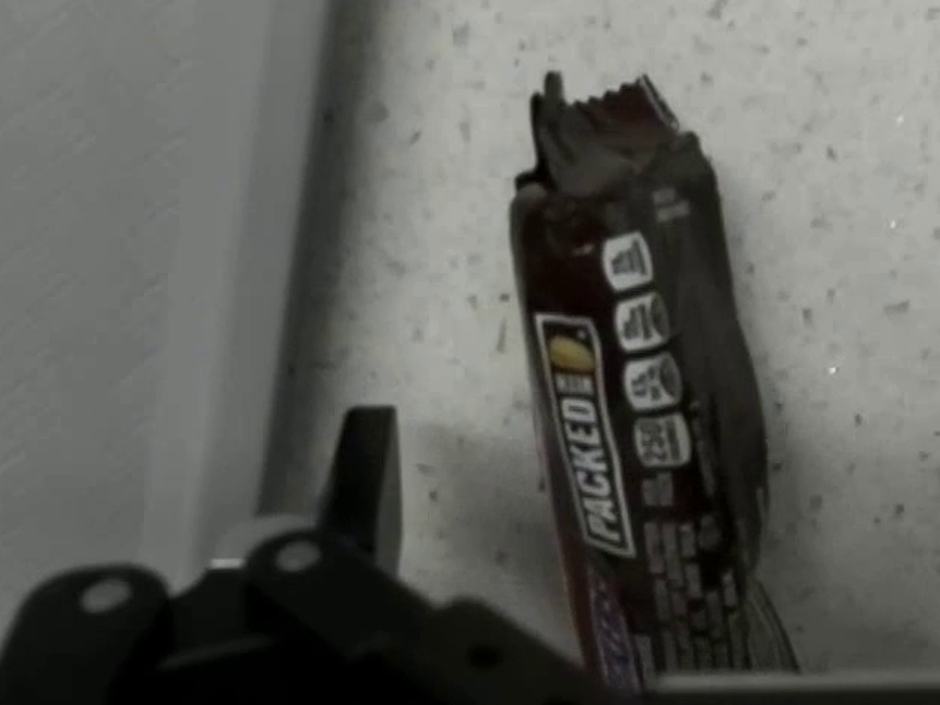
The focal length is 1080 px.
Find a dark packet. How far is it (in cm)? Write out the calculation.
Position in the image: (651, 434)
Endpoints: (535, 389), (750, 360)
Size in the image = √((750 - 535)² + (389 - 360)²) = 217 px
Actual size ≈ 3.1 cm
Distance = focal length · actual size / size in the image = 1080 · 3.1 / 217 = 15.4 cm
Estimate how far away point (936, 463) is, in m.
0.186
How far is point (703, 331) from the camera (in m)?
0.151
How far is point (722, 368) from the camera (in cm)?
15.3
